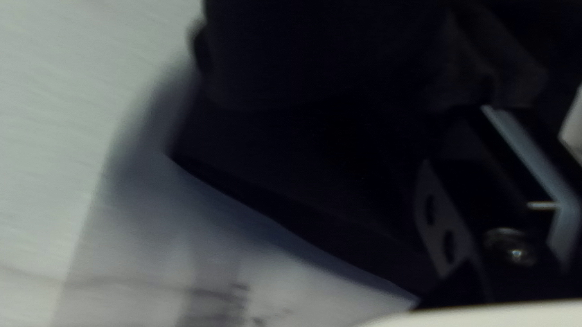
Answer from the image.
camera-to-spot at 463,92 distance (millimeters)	192
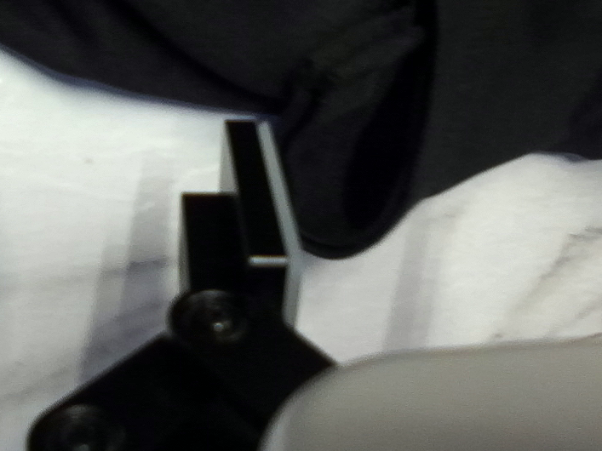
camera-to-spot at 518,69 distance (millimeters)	250
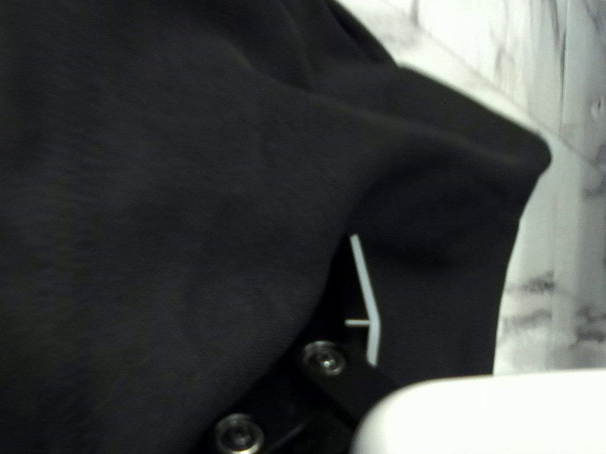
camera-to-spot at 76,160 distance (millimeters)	114
